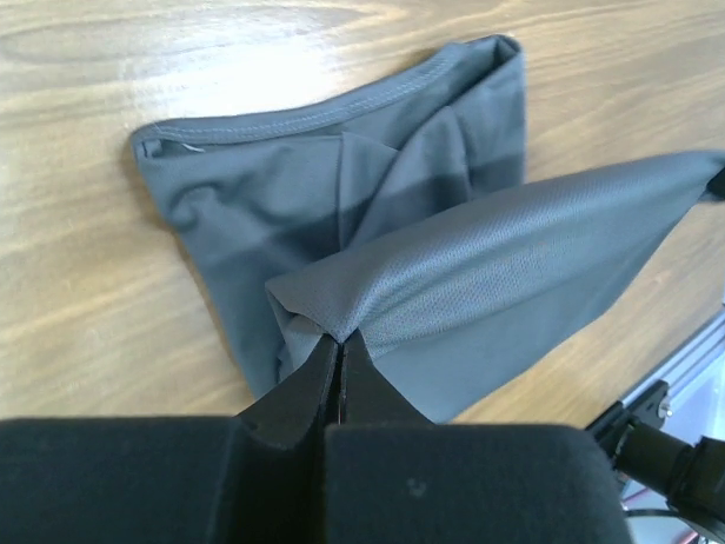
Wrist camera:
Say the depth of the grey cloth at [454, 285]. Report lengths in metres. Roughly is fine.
0.17 metres.
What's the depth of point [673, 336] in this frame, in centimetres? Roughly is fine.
56 centimetres.
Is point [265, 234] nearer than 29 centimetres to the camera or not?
Yes.
